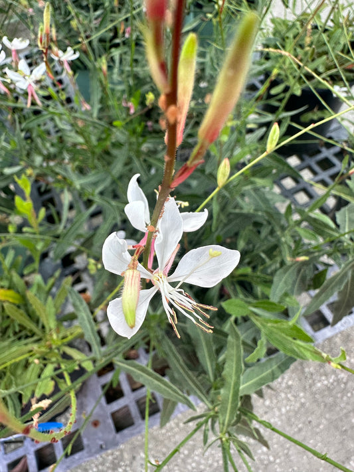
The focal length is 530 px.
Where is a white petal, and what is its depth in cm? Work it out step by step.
Location: (205, 266)
Opposite edges: (167, 277), (239, 257)
Apparent size = sqrt((239 - 167)^2 + (277 - 257)^2) = 75 px
Physical size ≈ 1.7 cm
Distance = focal length * physical size / apparent size = 530 * 1.7 / 75 = 12.0 cm
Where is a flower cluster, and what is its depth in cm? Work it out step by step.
Location: (161, 277)
Opposite edges: (133, 334), (170, 198)
Apparent size = sqrt((170 - 133)^2 + (334 - 198)^2) = 141 px
Physical size ≈ 3.1 cm
Distance = focal length * physical size / apparent size = 530 * 3.1 / 141 = 11.7 cm
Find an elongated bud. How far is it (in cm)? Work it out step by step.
Location: (230, 79)
Opposite edges: (190, 163), (255, 13)
Apparent size = sqrt((255 - 190)^2 + (163 - 13)^2) = 163 px
Physical size ≈ 2.3 cm
Distance = focal length * physical size / apparent size = 530 * 2.3 / 163 = 7.5 cm
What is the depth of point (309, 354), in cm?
14.3
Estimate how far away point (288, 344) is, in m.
0.150
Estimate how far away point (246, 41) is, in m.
0.072
